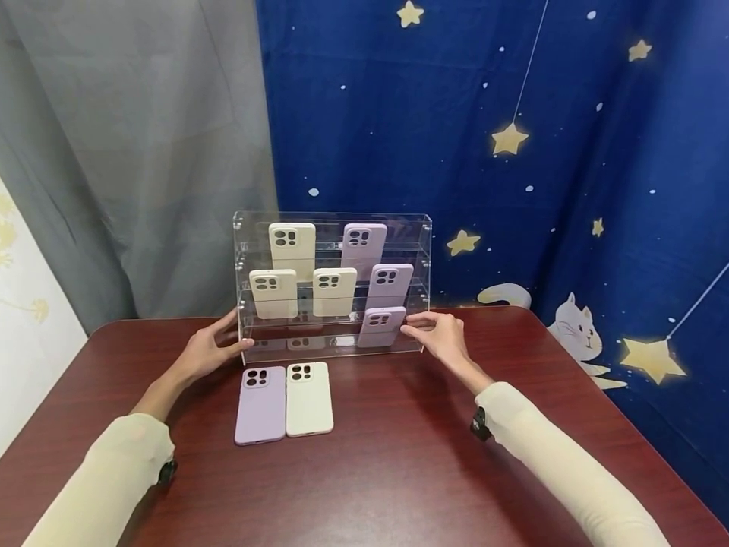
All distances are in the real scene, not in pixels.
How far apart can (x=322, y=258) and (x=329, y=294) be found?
0.09 m

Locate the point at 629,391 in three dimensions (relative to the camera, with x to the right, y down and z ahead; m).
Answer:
(0.509, 0.253, 0.663)

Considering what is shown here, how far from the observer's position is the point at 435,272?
0.82 meters

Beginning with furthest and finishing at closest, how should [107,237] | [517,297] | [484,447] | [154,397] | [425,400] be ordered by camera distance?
[517,297] → [107,237] → [425,400] → [484,447] → [154,397]

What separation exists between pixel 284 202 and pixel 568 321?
0.66m

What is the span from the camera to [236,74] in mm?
547

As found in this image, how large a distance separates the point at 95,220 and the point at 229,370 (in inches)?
16.40

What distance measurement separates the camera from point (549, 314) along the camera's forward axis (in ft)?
2.78

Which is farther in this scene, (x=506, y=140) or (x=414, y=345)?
(x=414, y=345)

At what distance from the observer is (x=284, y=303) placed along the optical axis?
0.83 meters

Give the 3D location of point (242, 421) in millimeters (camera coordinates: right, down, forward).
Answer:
(-193, 261, 583)

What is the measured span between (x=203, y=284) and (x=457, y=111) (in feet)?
2.02

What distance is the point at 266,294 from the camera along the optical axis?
63.3 centimetres

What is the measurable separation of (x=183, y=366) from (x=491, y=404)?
0.45 m

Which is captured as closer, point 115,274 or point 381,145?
point 381,145

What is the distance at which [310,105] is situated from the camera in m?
0.57

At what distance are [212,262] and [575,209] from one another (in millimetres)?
771

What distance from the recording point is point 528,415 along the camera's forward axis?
456 millimetres

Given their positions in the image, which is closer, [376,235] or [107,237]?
[376,235]

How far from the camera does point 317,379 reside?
0.66 meters

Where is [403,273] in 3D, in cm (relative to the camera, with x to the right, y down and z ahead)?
(7.2, 0.0, 65.0)

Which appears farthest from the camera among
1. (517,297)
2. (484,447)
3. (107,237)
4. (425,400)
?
(517,297)

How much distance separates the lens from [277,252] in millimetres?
630
